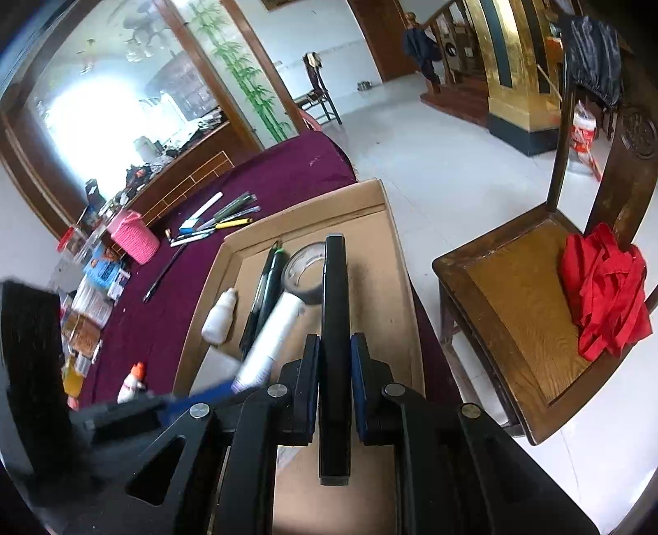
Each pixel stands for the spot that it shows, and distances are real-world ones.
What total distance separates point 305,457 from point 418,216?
134.7cm

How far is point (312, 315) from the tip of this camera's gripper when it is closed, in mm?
84

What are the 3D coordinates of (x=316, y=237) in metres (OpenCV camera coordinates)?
(-0.015, -0.044, 0.269)

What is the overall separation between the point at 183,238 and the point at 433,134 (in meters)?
2.125

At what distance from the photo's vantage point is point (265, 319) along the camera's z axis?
8.61 inches

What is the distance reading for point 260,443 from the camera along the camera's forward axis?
0.181 feet

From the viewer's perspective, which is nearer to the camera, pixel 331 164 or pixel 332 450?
pixel 332 450

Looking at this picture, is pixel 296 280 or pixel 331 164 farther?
pixel 331 164

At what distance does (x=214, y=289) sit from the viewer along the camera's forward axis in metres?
0.268

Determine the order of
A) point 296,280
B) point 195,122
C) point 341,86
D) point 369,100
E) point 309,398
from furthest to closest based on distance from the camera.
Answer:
point 341,86, point 369,100, point 195,122, point 296,280, point 309,398

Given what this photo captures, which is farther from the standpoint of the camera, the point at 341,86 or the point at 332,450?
the point at 341,86

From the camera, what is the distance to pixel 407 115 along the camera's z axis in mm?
2195

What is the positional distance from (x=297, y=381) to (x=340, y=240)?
0.103m

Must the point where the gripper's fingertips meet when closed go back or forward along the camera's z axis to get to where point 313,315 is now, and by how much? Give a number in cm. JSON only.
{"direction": "forward", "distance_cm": 8.1}

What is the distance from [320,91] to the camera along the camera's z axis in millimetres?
2423

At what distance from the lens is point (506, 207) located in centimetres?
110.1

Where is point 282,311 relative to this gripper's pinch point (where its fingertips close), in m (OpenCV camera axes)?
(-0.031, -0.016, 0.026)

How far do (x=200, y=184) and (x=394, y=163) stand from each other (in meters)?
1.331

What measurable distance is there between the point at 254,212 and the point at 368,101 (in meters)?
3.576

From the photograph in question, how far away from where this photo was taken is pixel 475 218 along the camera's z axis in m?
1.145

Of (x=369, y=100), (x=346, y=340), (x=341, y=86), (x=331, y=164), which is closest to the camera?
(x=346, y=340)

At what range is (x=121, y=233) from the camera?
42.5 centimetres

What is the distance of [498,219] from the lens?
1.079 metres

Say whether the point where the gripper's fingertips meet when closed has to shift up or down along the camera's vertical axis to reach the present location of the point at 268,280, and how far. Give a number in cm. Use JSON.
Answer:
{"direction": "up", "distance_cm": 3.5}

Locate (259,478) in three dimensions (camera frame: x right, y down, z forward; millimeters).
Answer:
(-17, 47, 44)

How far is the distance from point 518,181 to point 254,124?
61.64 inches

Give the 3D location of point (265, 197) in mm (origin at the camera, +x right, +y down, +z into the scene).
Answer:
(-112, -139, 409)
